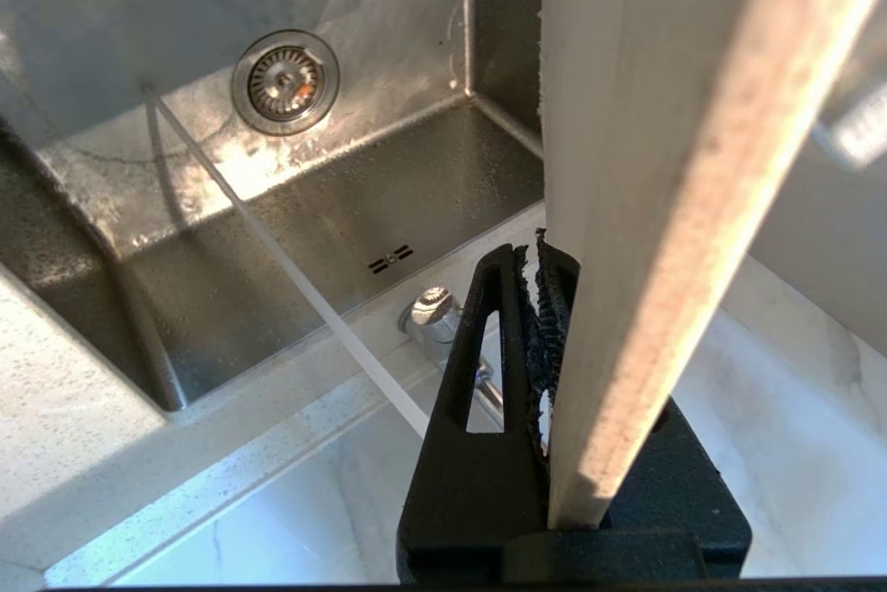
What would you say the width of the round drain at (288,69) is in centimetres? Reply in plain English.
About 11 cm.

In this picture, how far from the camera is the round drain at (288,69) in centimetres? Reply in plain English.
Somewhere near 58 cm.

